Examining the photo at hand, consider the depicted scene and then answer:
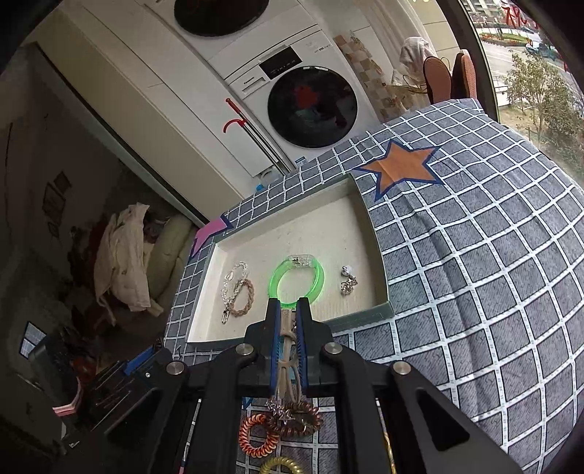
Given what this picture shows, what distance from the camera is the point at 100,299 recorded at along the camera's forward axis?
103.9cm

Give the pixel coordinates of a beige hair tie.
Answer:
[288,343]

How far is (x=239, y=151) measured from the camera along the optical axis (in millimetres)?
1264

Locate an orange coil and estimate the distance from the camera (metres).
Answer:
(256,438), 0.183 metres

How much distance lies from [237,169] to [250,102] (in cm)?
41.3

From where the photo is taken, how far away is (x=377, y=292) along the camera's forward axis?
0.215 meters

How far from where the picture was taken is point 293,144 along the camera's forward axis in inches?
47.84

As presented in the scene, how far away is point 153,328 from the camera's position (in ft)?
4.137

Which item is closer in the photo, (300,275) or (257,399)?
(257,399)

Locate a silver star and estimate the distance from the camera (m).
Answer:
[283, 414], 0.173 m

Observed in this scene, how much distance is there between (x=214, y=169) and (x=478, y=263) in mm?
1097

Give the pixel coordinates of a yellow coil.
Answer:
[281,465]

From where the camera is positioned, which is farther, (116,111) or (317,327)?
(116,111)

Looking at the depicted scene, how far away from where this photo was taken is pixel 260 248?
1.260 feet

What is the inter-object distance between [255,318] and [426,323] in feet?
0.697

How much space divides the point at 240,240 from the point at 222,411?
0.386m

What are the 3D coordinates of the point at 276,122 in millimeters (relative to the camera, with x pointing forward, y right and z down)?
(1114, -51, -706)

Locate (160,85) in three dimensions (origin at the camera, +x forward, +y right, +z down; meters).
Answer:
(0.851, -0.696, -0.912)

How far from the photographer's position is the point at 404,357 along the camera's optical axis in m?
0.161

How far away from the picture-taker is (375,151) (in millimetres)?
362
